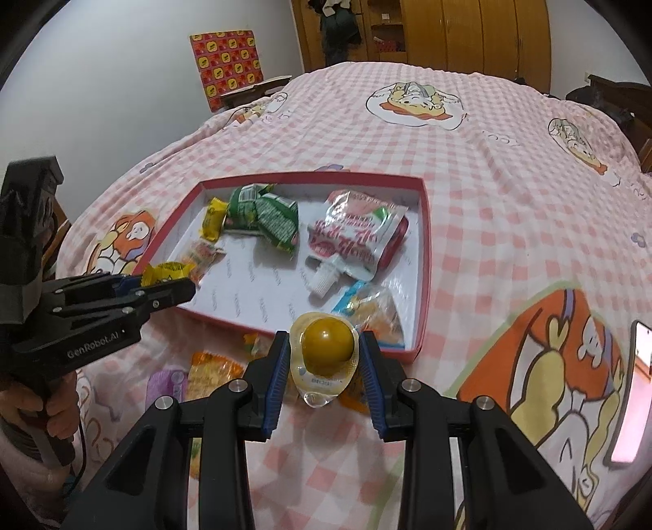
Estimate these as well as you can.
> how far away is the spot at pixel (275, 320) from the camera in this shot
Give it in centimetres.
About 19.4 centimetres
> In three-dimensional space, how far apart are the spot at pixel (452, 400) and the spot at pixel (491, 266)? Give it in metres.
About 0.160 metres
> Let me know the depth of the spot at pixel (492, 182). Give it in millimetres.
About 277 millimetres
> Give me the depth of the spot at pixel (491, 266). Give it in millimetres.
About 184 millimetres
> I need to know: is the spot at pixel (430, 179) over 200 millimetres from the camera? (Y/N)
Y
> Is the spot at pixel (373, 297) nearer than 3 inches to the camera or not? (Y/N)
N
